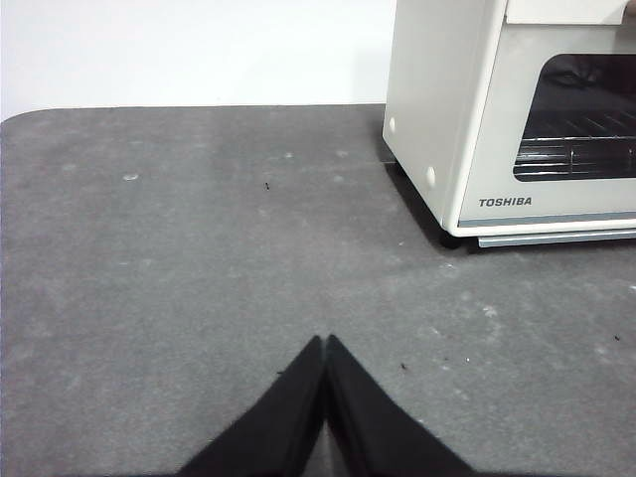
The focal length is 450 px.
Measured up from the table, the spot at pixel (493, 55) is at 6.2 inches.
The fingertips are 4.7 inches off the table.
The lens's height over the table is 8.4 inches.
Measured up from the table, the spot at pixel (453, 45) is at 6.1 inches.
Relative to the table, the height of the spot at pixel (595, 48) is 6.4 inches.
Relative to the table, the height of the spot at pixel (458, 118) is 4.5 inches.
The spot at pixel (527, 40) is 6.6 inches above the table.
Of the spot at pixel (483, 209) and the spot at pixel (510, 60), the spot at pixel (510, 60) is higher.
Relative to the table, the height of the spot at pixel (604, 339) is 0.0 inches.
